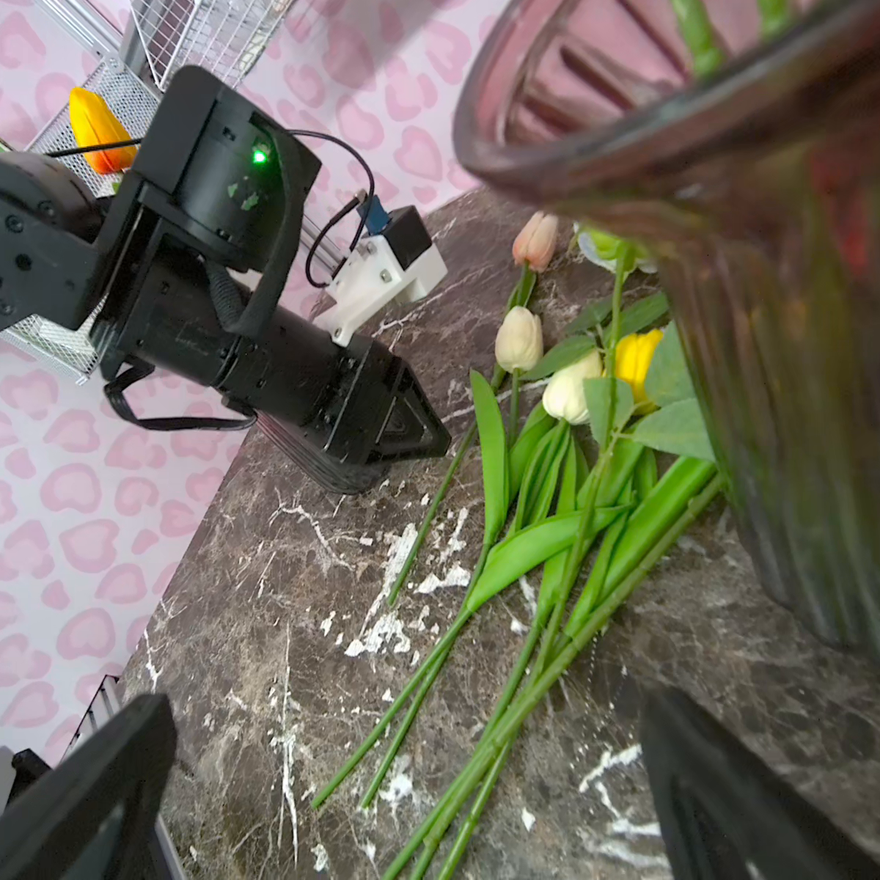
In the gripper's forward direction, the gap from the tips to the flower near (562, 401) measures 0.219 m.
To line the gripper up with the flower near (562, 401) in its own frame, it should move 0.098 m right and 0.027 m down.
